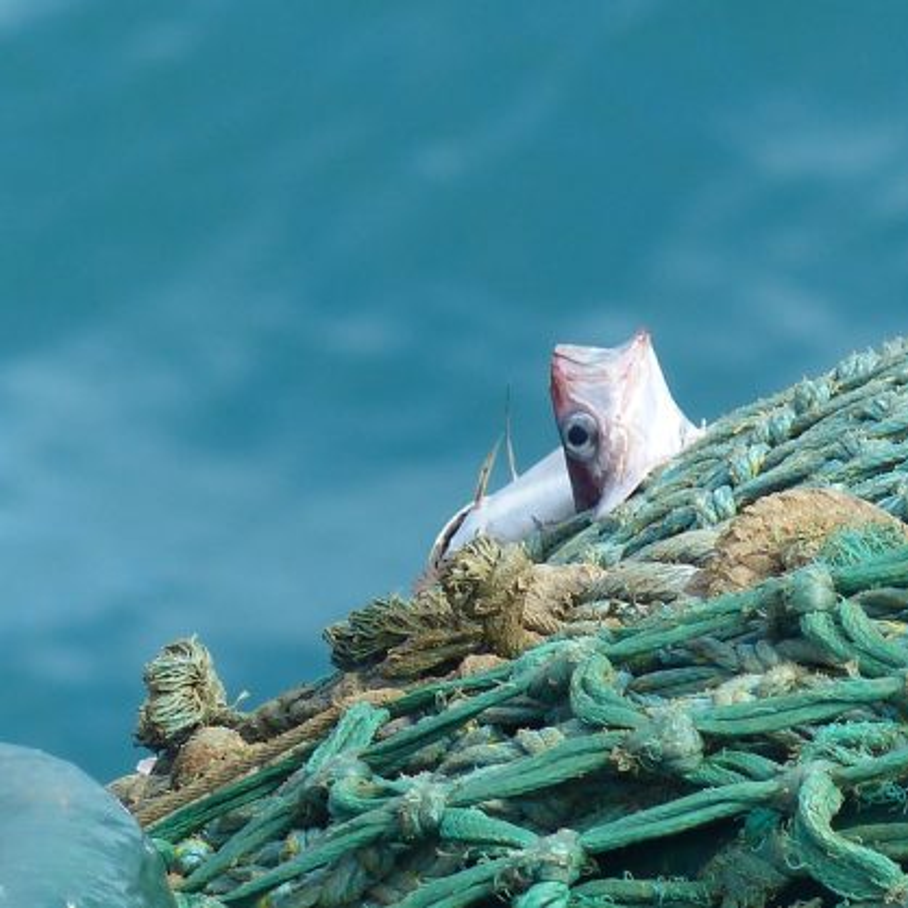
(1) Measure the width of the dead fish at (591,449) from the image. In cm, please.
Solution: 7.3 centimetres
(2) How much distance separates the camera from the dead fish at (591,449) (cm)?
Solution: 194.7 centimetres
